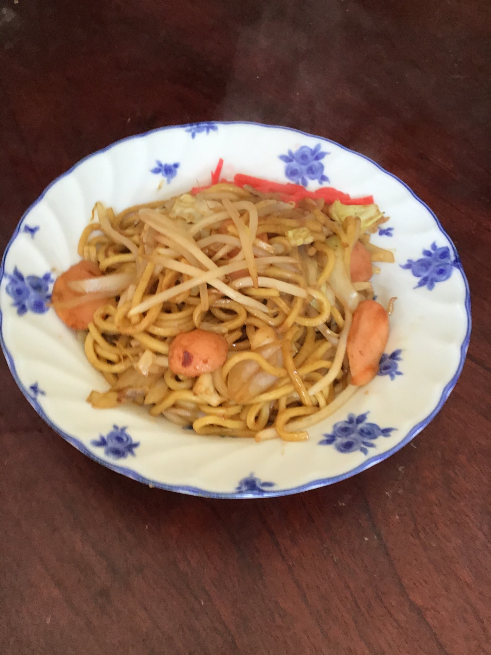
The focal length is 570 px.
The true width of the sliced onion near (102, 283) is 0.9 centimeters.
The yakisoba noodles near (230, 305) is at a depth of 28.1 centimeters.
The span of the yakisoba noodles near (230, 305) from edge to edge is 16.5 centimeters.
